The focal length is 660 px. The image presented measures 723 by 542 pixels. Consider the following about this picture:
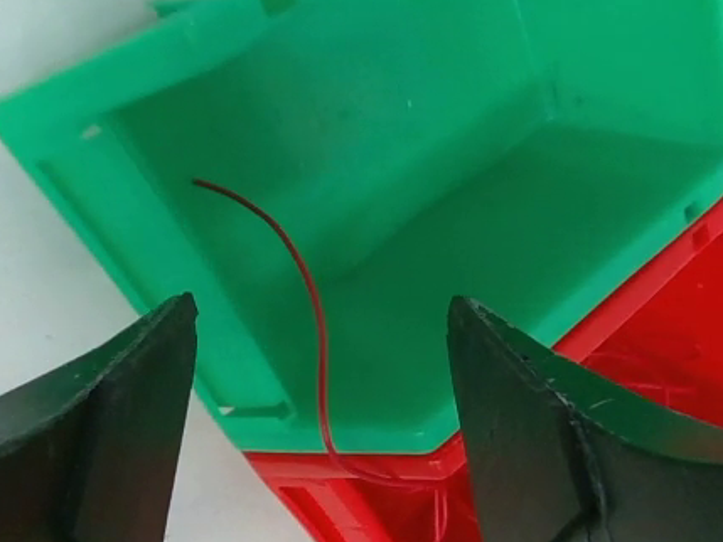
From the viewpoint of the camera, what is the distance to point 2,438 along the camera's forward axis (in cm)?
6.8

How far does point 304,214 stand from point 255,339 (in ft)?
0.183

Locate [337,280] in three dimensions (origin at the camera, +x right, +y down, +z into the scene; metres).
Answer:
(-0.009, 0.003, 0.230)

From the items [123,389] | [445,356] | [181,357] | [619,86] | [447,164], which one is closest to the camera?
[123,389]

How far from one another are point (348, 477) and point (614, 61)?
0.511ft

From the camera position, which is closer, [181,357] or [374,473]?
[181,357]

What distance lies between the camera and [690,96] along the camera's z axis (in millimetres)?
201

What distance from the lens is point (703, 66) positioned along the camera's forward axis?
0.191m

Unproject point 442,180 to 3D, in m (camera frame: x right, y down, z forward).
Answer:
(0.029, -0.033, 0.243)

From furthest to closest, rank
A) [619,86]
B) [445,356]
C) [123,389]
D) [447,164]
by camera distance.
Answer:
1. [447,164]
2. [619,86]
3. [445,356]
4. [123,389]

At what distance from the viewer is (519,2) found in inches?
9.14

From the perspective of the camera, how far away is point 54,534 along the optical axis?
6.9 cm

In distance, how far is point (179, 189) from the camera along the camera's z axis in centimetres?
19.5

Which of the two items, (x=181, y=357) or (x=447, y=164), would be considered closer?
(x=181, y=357)

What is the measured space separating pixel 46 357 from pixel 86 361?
108 mm

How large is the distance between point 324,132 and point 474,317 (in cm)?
11.0

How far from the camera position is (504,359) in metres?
0.102

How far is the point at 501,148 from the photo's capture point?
0.251 meters

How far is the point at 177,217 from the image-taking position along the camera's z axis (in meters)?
0.158

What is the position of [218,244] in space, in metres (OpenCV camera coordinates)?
(-0.046, -0.008, 0.208)

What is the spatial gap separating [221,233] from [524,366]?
0.131m

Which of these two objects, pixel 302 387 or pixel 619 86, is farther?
pixel 619 86

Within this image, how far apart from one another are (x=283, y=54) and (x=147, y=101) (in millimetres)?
44
